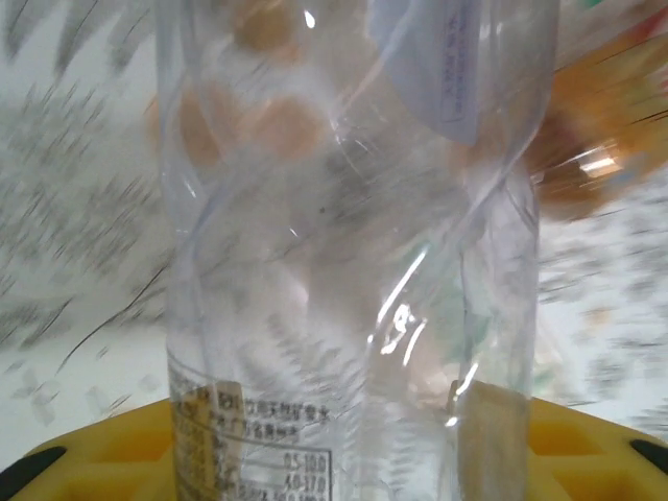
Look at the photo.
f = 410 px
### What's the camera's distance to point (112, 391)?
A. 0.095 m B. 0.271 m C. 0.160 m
C

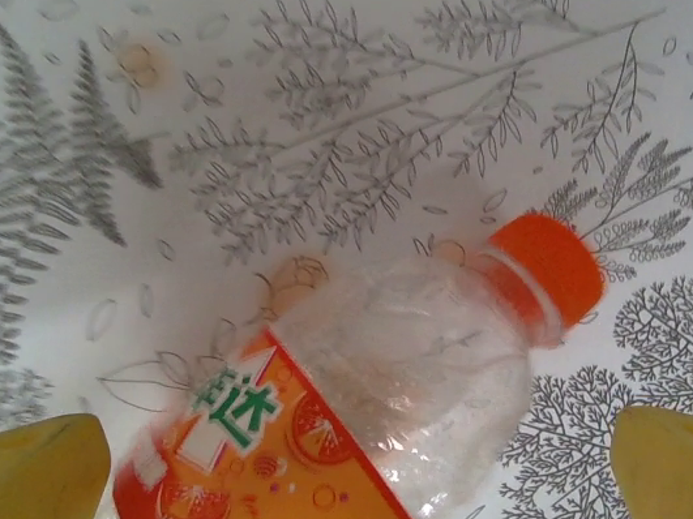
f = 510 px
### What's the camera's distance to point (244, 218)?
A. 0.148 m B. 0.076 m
A

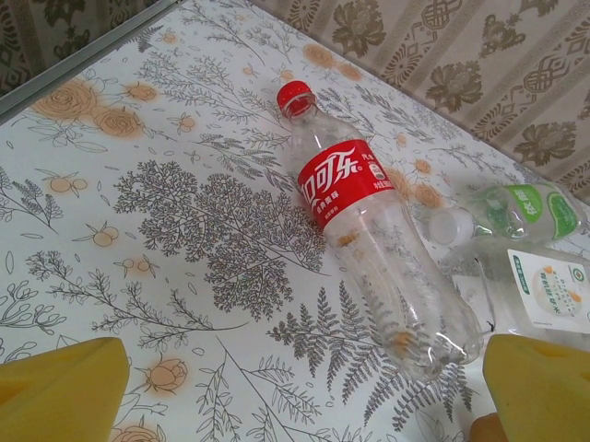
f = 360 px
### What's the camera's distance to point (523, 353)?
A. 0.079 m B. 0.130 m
A

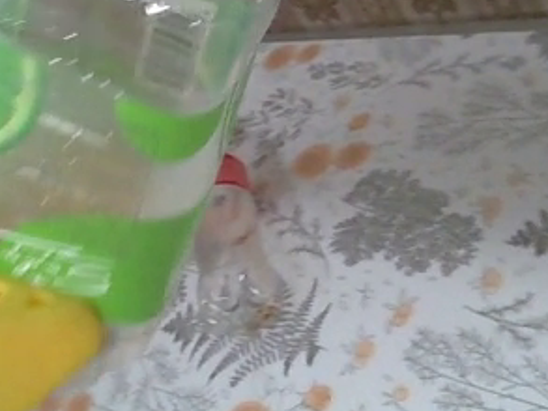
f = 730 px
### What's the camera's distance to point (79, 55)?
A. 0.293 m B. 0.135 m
B

